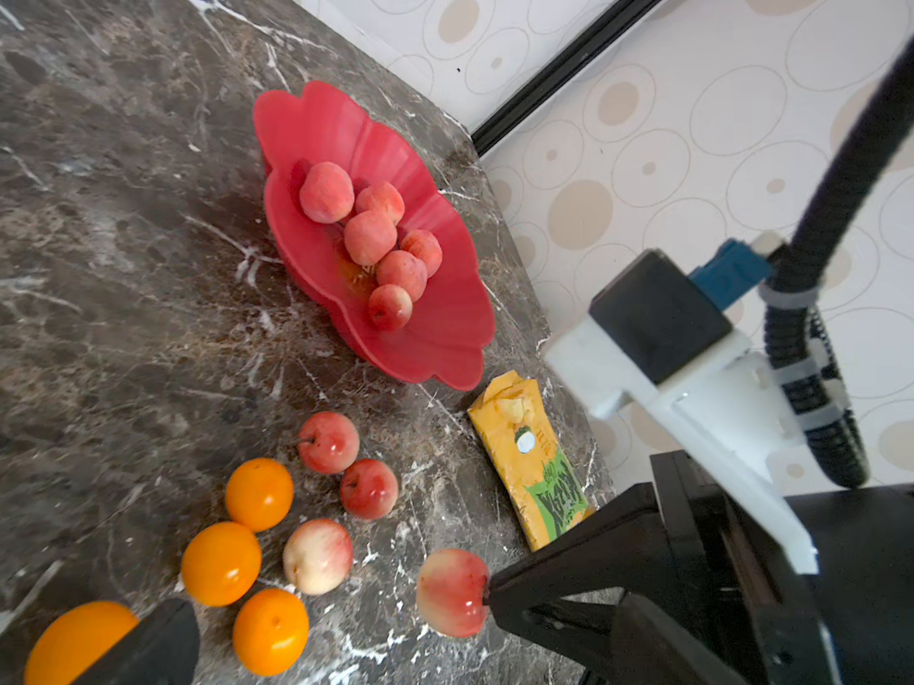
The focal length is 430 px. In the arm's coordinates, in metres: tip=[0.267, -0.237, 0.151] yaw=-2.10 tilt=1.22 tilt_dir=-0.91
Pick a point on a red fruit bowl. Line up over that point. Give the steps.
Red fruit bowl: at (299, 111)
Where the gripper would land: (162, 650)
Offset right in the image ≈ -0.015 m (measured parallel to the ground, though from here the point appears right of the landing spot)
Offset up in the image ≈ 0.317 m
Image right, in the arm's axes = (cos(yaw), sin(yaw)) = (cos(-2.10), sin(-2.10)) = (-0.505, -0.863)
Image up, in the arm's axes = (-sin(yaw), cos(yaw)) = (0.863, -0.505)
Move = offset right · image right + offset up · image up = -0.015 · (-0.505, -0.863) + 0.317 · (0.863, -0.505) = (0.281, -0.147) m
Target = tip + move = (0.267, -0.237) + (0.281, -0.147) = (0.548, -0.384) m
Distance to move = √(0.281² + (-0.147)²) = 0.317 m
Lined up before the move (within 0.02 m)? 0.317 ≥ 0.02, so no
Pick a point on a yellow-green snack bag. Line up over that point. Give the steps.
Yellow-green snack bag: at (530, 461)
Where the gripper would land: (162, 650)
Offset right in the image ≈ 0.298 m
Offset up in the image ≈ 0.162 m
Image right, in the arm's axes = (cos(yaw), sin(yaw)) = (cos(-2.10), sin(-2.10)) = (-0.505, -0.863)
Image up, in the arm's axes = (-sin(yaw), cos(yaw)) = (0.863, -0.505)
Move = offset right · image right + offset up · image up = 0.298 · (-0.505, -0.863) + 0.162 · (0.863, -0.505) = (-0.011, -0.339) m
Target = tip + move = (0.267, -0.237) + (-0.011, -0.339) = (0.256, -0.576) m
Distance to move = √((-0.011)² + (-0.339)²) = 0.339 m
Lined up before the move (within 0.02 m)? 0.339 ≥ 0.02, so no
